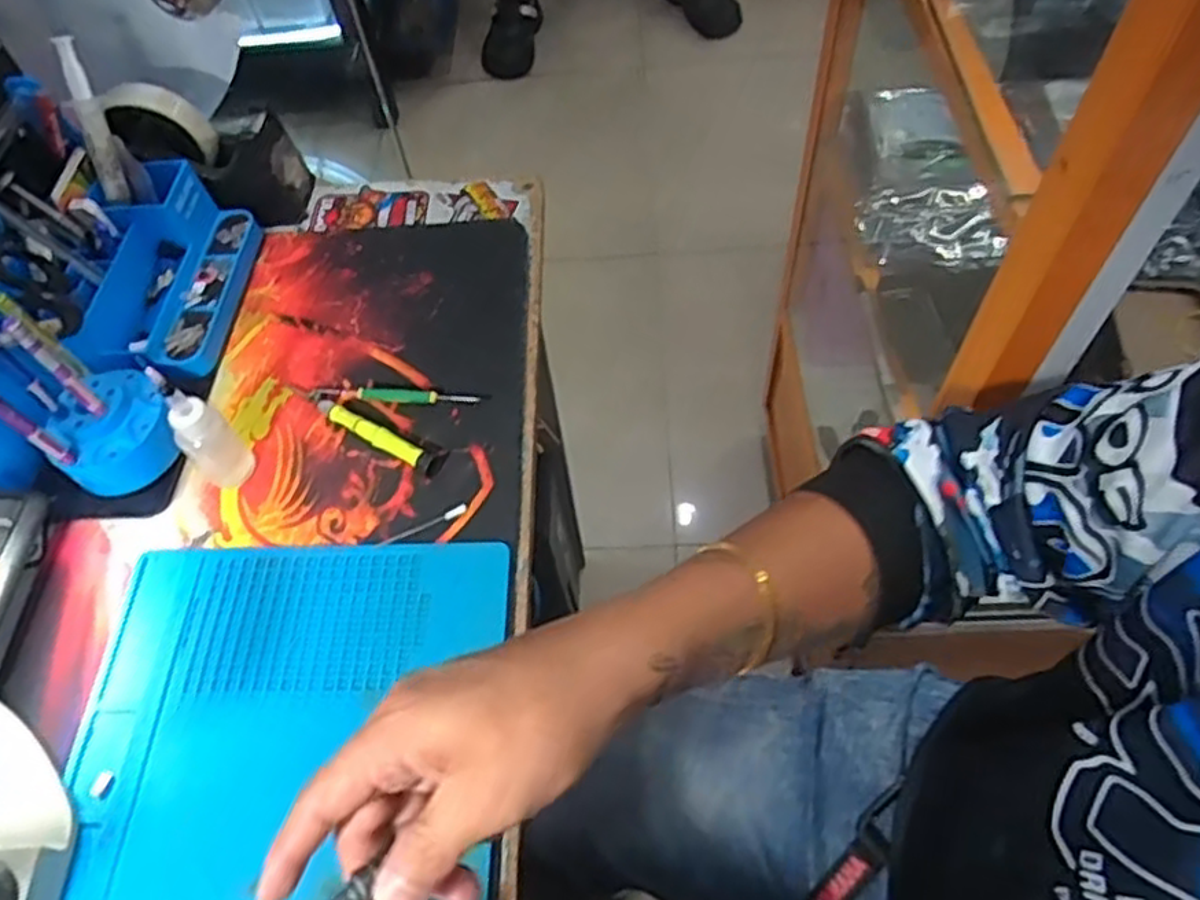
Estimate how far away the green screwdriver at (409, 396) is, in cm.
56.2
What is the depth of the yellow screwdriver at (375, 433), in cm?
55.1
